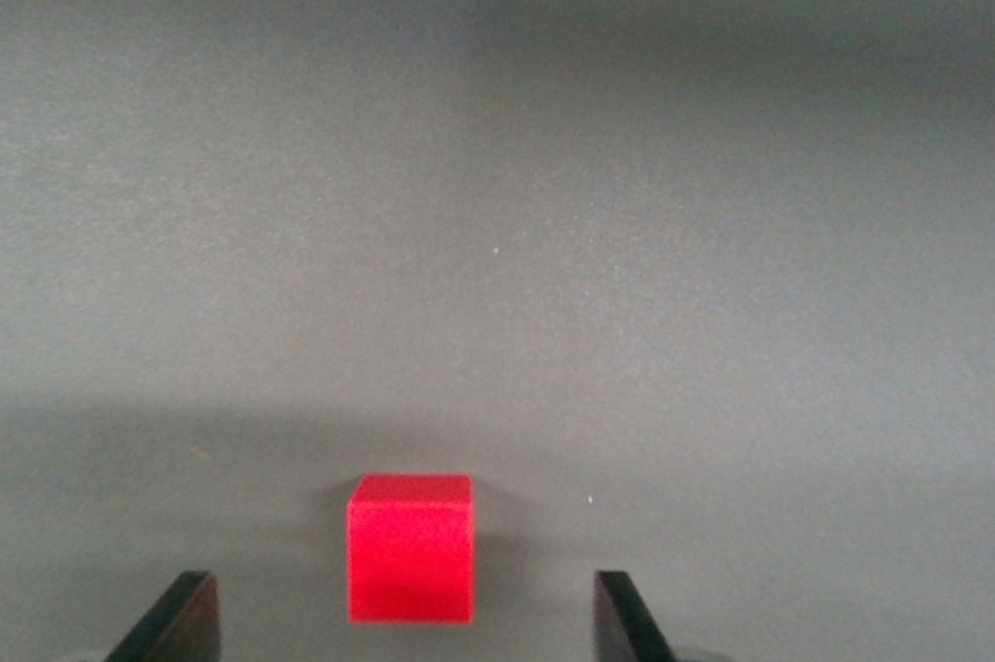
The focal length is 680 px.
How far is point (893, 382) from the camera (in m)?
0.23
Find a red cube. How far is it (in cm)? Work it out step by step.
Location: (412, 548)
Edge pixels: (411, 474), (411, 624)
Apparent size = 624 − 474 = 150 px
Physical size ≈ 4.6 cm
Depth = focal length × physical size / apparent size = 680 × 4.6 / 150 = 20.9 cm
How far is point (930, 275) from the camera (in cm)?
22.7
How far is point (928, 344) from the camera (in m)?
0.23
